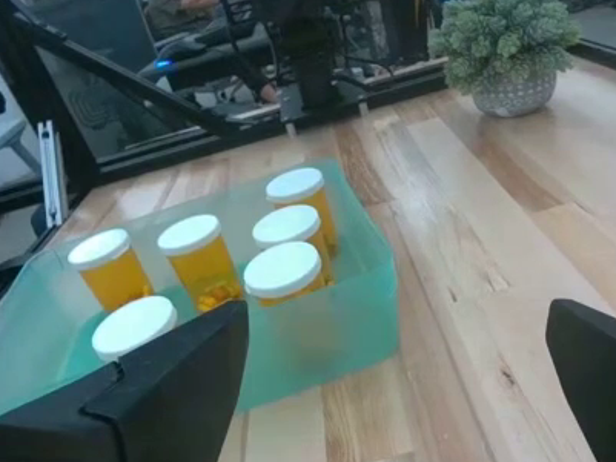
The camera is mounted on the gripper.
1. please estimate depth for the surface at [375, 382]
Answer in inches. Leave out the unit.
11.0
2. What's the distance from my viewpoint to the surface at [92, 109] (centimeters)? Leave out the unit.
76.8
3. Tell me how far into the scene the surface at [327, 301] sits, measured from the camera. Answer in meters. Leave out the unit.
0.251
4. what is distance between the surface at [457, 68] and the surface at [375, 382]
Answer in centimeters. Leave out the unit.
36.8
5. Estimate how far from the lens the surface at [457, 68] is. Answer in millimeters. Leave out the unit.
513
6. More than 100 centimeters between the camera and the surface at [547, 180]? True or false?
false
